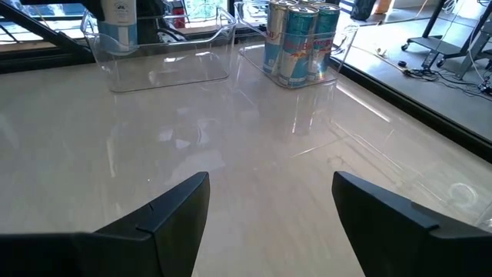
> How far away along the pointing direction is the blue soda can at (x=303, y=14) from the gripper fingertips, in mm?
356 millimetres
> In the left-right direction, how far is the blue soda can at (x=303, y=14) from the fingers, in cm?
right: 7.5 centimetres
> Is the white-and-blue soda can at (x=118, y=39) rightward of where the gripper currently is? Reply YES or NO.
NO
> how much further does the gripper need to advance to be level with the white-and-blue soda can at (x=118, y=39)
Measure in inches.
14.2 inches
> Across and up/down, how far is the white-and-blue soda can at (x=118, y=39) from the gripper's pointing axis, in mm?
left: 237 millimetres, up: 66 millimetres
